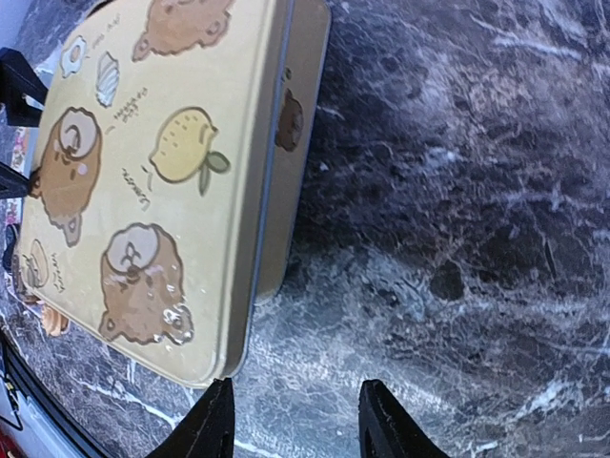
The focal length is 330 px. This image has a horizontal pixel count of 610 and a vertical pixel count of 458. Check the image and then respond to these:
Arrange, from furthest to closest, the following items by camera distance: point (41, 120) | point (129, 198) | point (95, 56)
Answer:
point (41, 120), point (95, 56), point (129, 198)

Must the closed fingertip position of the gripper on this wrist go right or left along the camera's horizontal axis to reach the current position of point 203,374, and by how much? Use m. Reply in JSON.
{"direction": "left", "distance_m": 0.033}

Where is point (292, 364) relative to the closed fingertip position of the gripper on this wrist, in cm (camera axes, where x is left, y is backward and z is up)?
(0.2, -6.6, -1.8)

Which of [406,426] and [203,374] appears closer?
[406,426]

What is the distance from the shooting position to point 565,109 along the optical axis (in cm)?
10.8

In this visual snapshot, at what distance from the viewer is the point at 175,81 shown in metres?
0.114

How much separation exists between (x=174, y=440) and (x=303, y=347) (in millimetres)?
102

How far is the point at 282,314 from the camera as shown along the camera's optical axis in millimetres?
162

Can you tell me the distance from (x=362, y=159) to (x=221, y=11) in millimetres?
90

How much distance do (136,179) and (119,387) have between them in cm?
19.7

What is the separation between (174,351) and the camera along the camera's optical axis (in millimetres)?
109

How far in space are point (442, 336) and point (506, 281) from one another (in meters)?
0.037

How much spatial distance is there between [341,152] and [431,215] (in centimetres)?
5.1

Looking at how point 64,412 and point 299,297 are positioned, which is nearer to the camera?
point 299,297

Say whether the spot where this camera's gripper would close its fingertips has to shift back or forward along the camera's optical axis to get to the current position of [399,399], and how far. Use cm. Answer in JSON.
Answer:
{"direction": "forward", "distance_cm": 4.3}

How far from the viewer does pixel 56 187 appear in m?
0.152

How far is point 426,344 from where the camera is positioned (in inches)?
5.24

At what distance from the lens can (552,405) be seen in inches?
4.12

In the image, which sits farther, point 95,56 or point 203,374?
point 95,56

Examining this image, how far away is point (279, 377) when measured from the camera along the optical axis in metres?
0.162

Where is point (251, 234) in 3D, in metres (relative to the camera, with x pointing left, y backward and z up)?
(0.014, -0.104, -0.001)

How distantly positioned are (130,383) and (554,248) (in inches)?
11.24

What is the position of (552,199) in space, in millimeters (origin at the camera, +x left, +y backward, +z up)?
(-112, -112, 13)

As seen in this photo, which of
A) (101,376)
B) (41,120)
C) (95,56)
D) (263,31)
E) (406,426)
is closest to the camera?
(406,426)

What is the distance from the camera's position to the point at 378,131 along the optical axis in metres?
0.145

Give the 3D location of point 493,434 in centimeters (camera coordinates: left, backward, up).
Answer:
(-9.5, -11.5, -9.8)

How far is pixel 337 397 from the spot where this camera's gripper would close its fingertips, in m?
0.067
